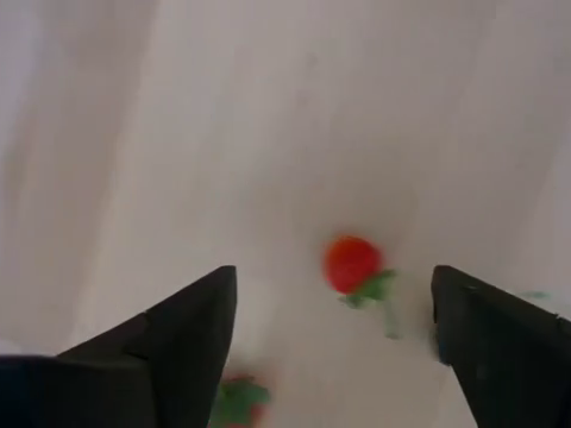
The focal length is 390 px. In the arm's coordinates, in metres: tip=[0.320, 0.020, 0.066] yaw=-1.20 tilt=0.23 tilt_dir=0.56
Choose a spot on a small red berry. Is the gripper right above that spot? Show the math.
Small red berry: pixel (352, 262)
Where the gripper would land: (319, 240)
Error right in the picture ≈ 0.015 m
Error up in the picture ≈ -0.008 m
Picture right, in the arm's axes = (cos(yaw), sin(yaw)) = (cos(-1.20), sin(-1.20)) = (0.362, -0.932)
Picture up, in the arm's axes = (-sin(yaw), cos(yaw)) = (0.932, 0.362)
Move = error right × picture right + error up × picture up = 0.015 × (0.362, -0.932) + (-0.008) × (0.932, 0.362) = (-0.002, -0.017) m
Target = tip + move = (0.320, 0.020) + (-0.002, -0.017) = (0.318, 0.003) m
Length of the move = √((-0.002)² + (-0.017)²) = 0.017 m
Lined up (within 0.02 m)? 0.017 < 0.02, so yes
